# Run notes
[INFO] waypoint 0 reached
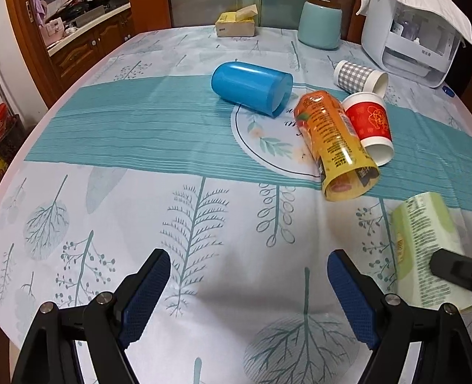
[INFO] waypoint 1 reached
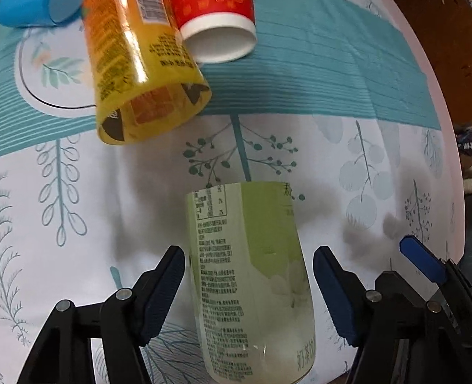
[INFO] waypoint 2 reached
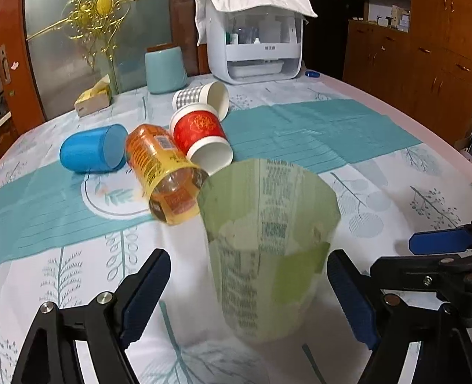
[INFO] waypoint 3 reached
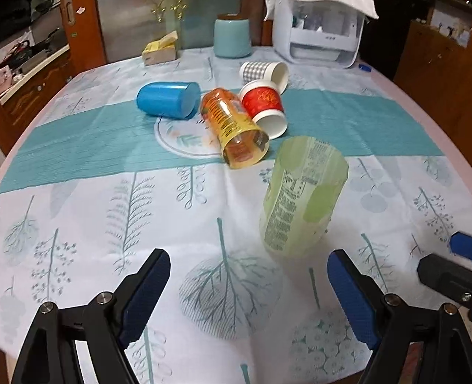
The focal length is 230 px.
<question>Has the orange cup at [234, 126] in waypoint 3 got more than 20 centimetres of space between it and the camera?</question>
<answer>yes</answer>
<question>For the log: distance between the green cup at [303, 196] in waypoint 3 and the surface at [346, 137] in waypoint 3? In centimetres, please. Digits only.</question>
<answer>26.3</answer>
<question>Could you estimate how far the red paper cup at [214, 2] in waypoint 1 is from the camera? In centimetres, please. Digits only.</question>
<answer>9.9</answer>
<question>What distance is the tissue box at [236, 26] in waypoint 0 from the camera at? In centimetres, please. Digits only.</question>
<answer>47.6</answer>
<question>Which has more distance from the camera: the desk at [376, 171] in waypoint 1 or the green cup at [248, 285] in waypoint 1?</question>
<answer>desk</answer>
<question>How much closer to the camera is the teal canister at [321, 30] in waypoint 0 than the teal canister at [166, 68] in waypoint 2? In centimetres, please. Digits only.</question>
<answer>8.3</answer>
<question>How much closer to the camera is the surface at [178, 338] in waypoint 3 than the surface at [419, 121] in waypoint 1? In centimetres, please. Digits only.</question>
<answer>7.6</answer>
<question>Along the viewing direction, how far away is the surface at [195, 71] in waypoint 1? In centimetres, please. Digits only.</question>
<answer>9.4</answer>
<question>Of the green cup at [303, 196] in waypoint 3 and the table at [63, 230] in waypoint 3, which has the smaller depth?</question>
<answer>green cup</answer>
